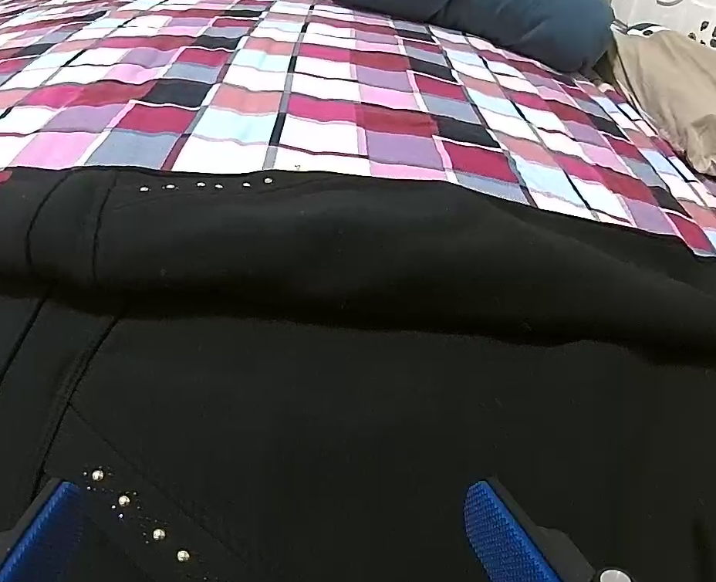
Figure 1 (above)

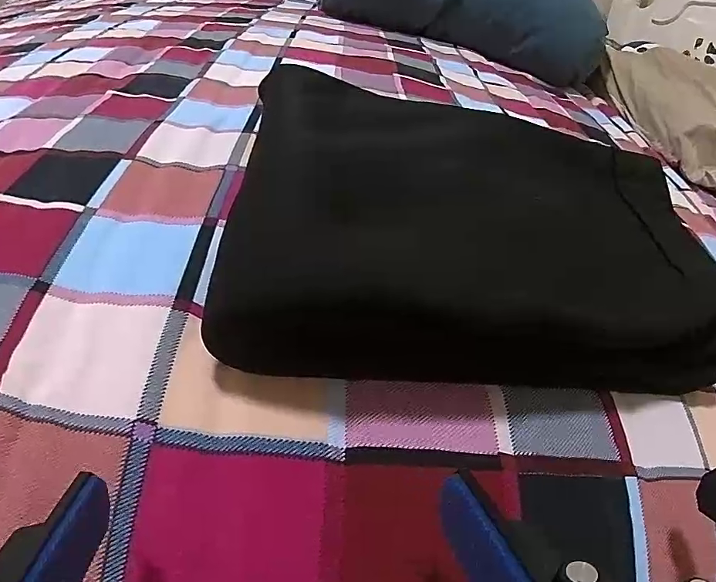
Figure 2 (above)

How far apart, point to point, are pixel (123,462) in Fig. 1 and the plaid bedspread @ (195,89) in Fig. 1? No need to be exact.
I'd say 0.37 m.
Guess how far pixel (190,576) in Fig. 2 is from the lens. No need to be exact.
Approximately 0.12 m.
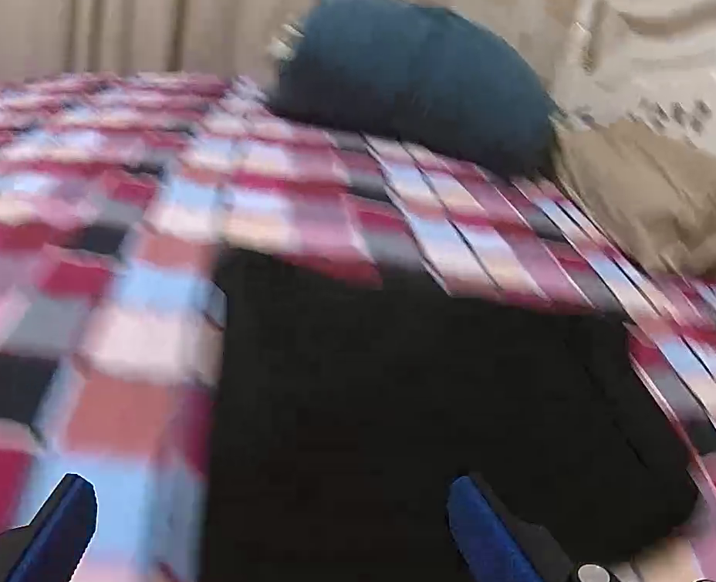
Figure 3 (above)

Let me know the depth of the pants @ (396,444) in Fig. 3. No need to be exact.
Its depth is about 0.20 m.
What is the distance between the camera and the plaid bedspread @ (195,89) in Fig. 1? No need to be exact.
Roughly 0.40 m.
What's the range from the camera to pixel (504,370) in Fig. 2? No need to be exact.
Pixel (504,370) in Fig. 2 sits about 0.19 m away.
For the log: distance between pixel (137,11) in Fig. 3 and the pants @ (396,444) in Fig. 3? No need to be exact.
I'd say 1.62 m.
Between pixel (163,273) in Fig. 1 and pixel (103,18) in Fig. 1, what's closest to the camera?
Pixel (163,273) in Fig. 1, it seems.
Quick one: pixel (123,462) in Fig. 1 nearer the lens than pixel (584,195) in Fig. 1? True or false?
true
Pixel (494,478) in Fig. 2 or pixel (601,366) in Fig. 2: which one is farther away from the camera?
That's pixel (601,366) in Fig. 2.
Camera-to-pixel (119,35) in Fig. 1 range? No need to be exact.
Depth: 0.53 m.
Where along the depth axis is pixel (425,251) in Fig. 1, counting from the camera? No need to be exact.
0.22 m or so.
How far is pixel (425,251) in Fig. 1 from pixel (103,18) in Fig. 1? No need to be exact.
Looks like 0.73 m.
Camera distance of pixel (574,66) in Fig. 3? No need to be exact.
Close to 1.28 m.
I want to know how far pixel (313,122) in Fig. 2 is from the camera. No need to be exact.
0.24 m.
